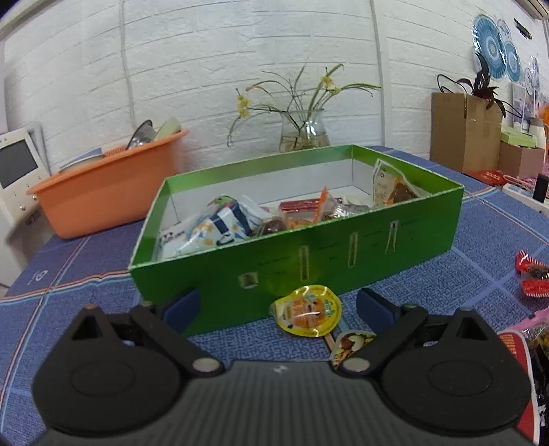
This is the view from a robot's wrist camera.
Input: Which of the blue-and-white bag or the red packet seen at [299, 206] is the shorter distance from the camera?
Output: the blue-and-white bag
Input: Which of the green box or the pale packet seen at [388, 187] is the shorter distance from the camera?
Output: the green box
Input: Which of the worktop or the jelly cup is the shorter distance from the camera?
Output: the jelly cup
